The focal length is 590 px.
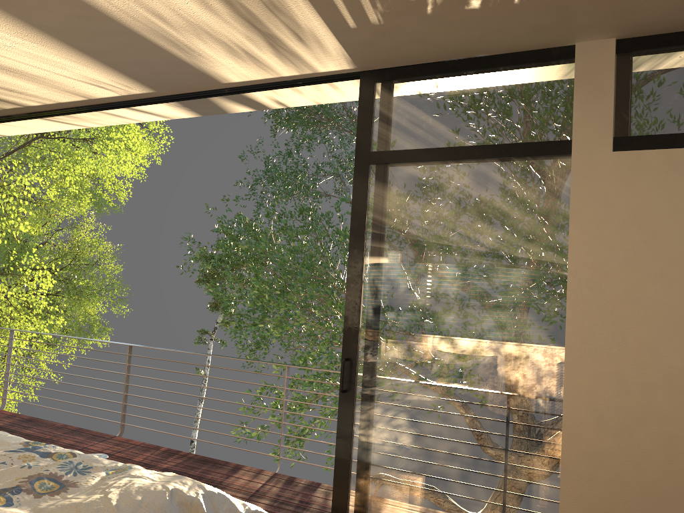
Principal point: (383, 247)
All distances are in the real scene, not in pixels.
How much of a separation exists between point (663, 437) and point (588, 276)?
26.7 inches

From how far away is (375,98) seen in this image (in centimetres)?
304

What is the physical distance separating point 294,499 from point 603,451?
6.95ft

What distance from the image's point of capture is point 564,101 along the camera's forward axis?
261 centimetres

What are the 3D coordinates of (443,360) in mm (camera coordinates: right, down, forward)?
(277, 522, 2736)

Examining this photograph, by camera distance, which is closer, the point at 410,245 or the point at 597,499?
the point at 597,499

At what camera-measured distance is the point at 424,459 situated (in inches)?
107

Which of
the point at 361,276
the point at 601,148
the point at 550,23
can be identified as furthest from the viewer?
the point at 361,276

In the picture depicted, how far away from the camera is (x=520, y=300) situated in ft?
8.56

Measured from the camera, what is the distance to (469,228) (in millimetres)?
2744

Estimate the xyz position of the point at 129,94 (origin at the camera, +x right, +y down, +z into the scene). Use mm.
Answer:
(-1573, -949, 3658)

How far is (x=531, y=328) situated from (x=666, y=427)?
2.09 ft

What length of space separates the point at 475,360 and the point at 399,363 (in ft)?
1.24

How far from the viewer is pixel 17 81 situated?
3298 millimetres

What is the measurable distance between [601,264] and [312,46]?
156 cm

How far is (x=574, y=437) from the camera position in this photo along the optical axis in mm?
2422

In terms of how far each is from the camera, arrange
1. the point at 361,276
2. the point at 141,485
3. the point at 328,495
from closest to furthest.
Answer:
the point at 141,485
the point at 361,276
the point at 328,495

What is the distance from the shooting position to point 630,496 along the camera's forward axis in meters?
2.31

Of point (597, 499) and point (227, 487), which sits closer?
point (597, 499)

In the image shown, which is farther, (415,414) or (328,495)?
(328,495)

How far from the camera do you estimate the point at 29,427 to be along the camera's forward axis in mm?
5094

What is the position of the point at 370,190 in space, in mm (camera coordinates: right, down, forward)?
(-65, -289, 2997)

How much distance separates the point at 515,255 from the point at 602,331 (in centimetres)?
49
